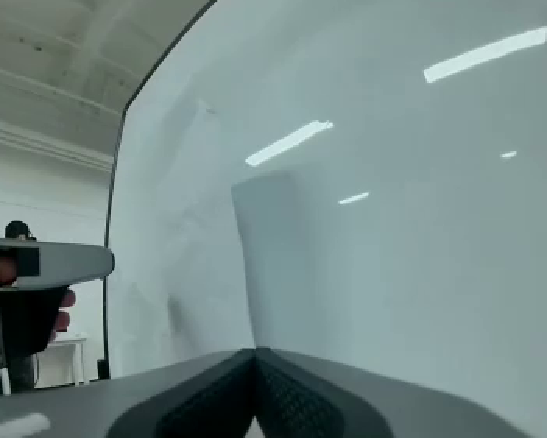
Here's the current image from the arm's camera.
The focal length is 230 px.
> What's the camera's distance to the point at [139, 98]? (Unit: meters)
0.413m.
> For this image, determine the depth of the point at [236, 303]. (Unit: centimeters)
15.9cm.
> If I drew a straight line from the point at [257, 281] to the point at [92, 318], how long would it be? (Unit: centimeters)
290.5cm.
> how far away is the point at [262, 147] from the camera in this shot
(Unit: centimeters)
16.8cm.
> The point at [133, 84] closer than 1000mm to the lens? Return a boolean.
False
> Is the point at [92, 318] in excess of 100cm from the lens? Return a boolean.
True
